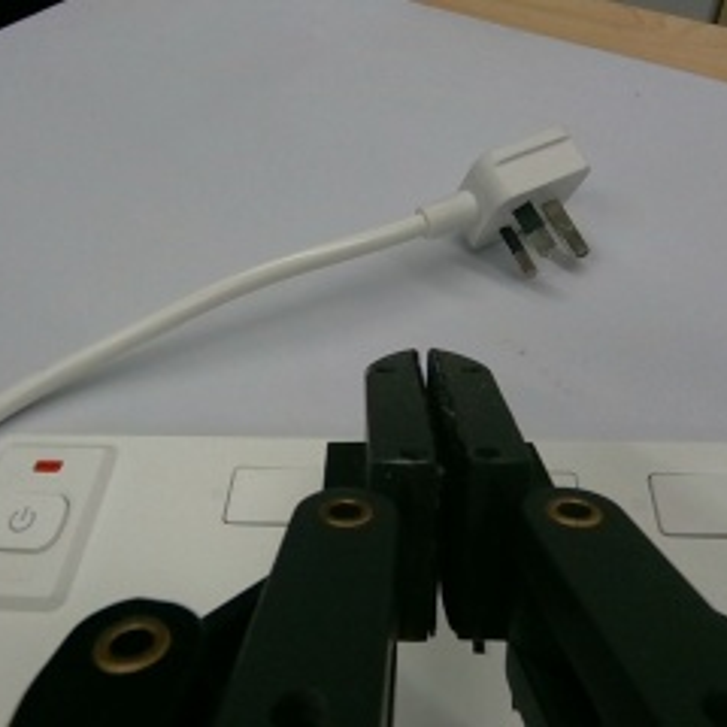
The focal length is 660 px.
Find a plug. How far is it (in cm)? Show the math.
Position in the image: (519, 183)
Endpoints: (507, 147), (545, 256)
Size in pixels = √((545 − 507)² + (256 − 147)²) = 115 px
Actual size ≈ 3.4 cm
Distance = focal length × actual size / size in pixels = 660 × 3.4 / 115 = 19.5 cm
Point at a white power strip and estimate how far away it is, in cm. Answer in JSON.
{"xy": [104, 519], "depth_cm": 14.1}
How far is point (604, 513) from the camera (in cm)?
6.8
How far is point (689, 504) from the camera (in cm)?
13.0
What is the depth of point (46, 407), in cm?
19.4
